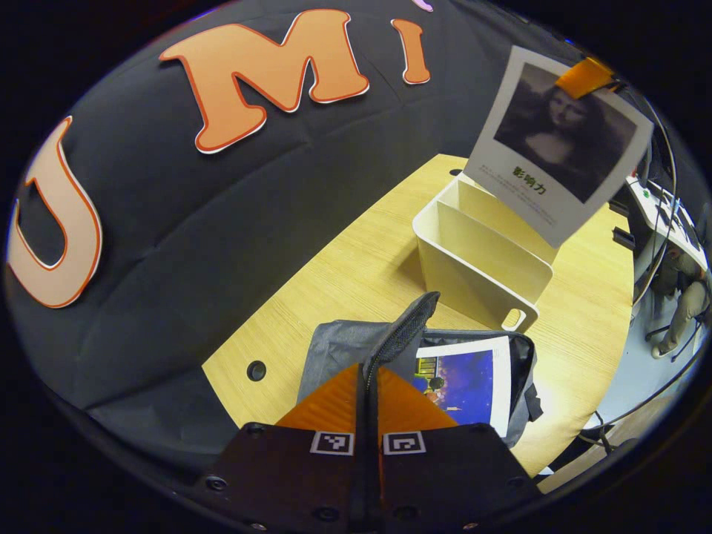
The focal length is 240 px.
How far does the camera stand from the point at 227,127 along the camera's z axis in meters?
0.273

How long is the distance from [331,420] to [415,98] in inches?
31.26

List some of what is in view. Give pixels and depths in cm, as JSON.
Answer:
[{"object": "schoolbag", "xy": [333, 348], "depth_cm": 42.1}, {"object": "tabletop", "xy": [362, 267], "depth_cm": 57.5}]

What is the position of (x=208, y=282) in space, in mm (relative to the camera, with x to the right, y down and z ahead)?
(-304, 35, 421)

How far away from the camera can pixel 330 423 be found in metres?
0.073

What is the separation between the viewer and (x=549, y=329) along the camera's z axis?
0.332 m

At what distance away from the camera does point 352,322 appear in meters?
0.468

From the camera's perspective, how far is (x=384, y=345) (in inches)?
5.34

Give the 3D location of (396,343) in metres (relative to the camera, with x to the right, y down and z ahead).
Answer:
(0.026, 0.056, 0.142)

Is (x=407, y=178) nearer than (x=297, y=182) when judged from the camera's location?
No

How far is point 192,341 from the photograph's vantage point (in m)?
0.449

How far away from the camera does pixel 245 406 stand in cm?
40.8

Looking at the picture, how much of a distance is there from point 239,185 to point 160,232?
0.169 meters

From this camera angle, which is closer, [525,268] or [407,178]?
[525,268]

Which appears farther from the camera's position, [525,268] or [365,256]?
[365,256]

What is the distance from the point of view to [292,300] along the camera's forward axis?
570 millimetres

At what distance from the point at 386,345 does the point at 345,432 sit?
7.5cm

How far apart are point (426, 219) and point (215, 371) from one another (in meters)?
0.641
